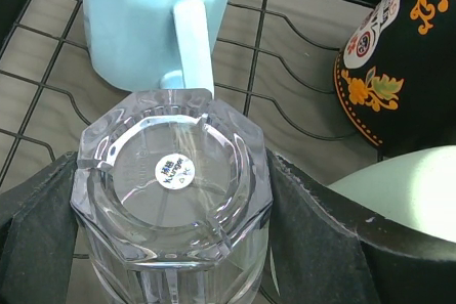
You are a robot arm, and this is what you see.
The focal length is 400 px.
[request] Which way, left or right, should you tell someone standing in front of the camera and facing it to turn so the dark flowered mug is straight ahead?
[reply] left
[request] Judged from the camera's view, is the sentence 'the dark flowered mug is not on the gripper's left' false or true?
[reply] true
